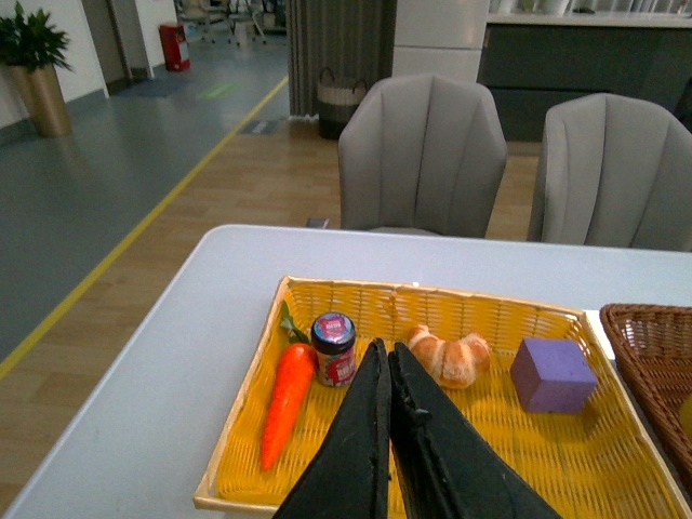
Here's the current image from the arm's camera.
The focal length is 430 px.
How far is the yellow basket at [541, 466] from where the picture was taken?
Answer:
41.9 cm
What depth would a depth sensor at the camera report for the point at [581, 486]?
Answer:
40.3 cm
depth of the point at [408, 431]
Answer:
7.6 cm
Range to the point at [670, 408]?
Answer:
46.8 cm
